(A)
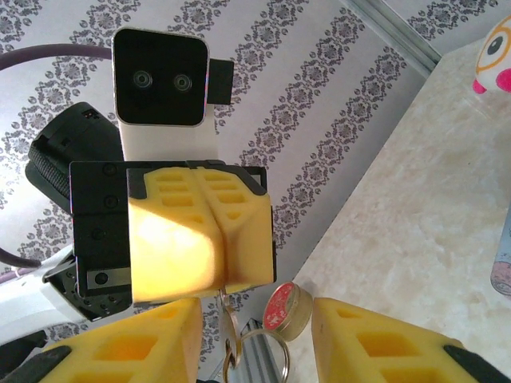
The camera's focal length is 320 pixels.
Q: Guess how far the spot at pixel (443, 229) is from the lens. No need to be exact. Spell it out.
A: Sixteen inches.
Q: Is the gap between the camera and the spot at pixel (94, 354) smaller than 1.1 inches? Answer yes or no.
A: No.
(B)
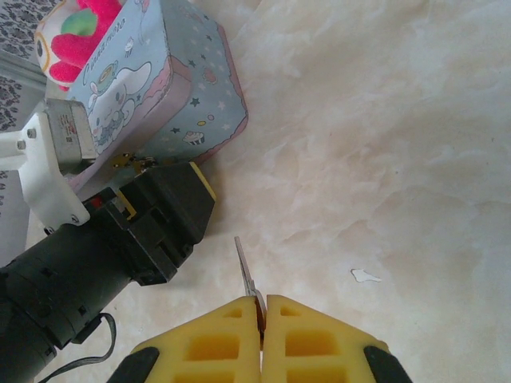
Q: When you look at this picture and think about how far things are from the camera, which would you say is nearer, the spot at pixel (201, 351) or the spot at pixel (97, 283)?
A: The spot at pixel (201, 351).
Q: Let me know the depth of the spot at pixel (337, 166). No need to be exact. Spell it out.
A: Eight inches.
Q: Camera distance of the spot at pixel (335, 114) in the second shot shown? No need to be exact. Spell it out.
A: Eight inches.
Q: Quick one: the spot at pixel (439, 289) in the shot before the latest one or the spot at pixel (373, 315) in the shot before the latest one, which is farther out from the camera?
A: The spot at pixel (439, 289) in the shot before the latest one.
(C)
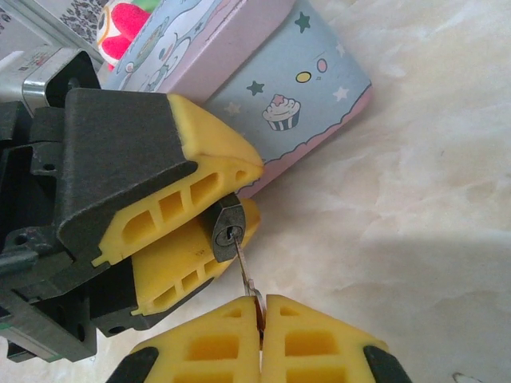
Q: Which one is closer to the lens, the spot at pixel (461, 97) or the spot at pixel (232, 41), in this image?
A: The spot at pixel (232, 41).
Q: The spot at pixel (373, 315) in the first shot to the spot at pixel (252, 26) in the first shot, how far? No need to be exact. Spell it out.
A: Twenty-eight inches.
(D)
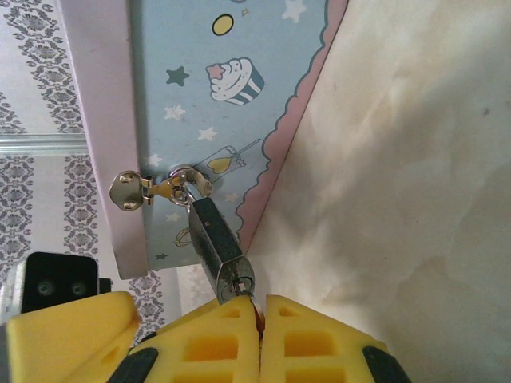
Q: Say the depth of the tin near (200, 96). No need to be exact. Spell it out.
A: Four inches.
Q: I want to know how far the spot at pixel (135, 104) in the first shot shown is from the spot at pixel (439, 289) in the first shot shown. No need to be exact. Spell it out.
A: Fourteen inches.
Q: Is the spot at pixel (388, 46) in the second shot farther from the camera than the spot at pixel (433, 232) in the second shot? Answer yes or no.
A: Yes.
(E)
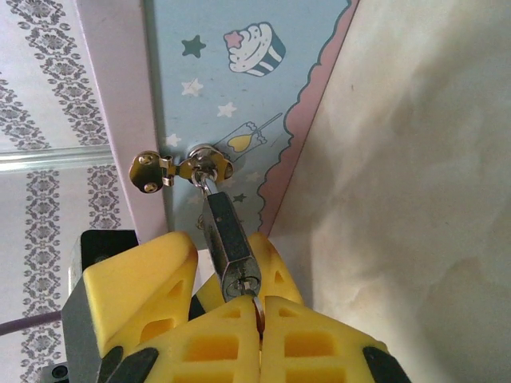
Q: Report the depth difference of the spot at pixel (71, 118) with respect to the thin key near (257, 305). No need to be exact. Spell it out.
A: Twenty-four inches.
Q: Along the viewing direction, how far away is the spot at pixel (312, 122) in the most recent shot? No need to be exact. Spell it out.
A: Five inches.
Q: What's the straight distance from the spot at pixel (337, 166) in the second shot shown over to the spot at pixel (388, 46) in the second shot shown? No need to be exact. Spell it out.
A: Three inches.
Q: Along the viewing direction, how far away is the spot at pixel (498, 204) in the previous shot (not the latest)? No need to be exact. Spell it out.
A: Two inches.
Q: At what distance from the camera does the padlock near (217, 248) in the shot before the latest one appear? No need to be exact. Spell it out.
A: Four inches.
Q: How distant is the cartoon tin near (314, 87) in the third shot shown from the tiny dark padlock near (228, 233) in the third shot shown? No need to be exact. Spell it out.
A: Three inches.
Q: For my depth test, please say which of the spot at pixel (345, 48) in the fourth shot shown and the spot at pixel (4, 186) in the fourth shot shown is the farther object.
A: The spot at pixel (4, 186) in the fourth shot shown.
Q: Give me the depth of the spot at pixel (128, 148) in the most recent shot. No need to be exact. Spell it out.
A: Four inches.
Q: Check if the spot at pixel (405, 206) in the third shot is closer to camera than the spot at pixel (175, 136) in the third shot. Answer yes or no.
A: No.
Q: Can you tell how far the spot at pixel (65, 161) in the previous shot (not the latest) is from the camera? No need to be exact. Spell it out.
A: Thirty inches.
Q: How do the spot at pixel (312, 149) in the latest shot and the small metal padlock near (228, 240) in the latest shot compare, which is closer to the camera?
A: The small metal padlock near (228, 240) in the latest shot.
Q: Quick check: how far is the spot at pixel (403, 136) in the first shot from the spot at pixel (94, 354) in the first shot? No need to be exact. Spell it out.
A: Twenty-six inches.
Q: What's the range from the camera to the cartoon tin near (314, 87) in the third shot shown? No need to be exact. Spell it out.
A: Five inches.
